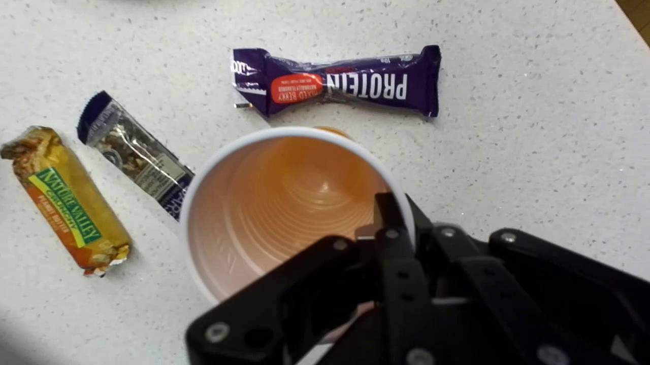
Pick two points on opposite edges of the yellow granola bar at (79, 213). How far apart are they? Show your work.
Physical span ~ 12.3 cm
Endpoints: (21, 133), (116, 264)
Span in pixels = sqrt((116 - 21)**2 + (264 - 133)**2) = 162 px
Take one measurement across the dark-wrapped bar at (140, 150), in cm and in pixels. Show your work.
Physical span ~ 3.6 cm
Endpoints: (123, 172), (153, 136)
Span in pixels = sqrt((153 - 123)**2 + (172 - 136)**2) = 47 px
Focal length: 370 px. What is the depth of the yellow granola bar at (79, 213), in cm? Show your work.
Depth = focal length * physical span / span in pixels = 370 * 12.3 / 162 = 28.1 cm
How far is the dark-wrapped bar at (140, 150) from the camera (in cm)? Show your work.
Depth = focal length * physical span / span in pixels = 370 * 3.6 / 47 = 28.3 cm
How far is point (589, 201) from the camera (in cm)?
29.3
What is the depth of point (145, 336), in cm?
35.2
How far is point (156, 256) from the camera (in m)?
0.328
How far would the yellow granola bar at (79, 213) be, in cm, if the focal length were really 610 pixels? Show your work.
Depth = focal length * physical span / span in pixels = 610 * 12.3 / 162 = 46.3 cm
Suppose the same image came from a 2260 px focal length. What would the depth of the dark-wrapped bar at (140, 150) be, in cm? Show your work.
Depth = focal length * physical span / span in pixels = 2260 * 3.6 / 47 = 173.1 cm
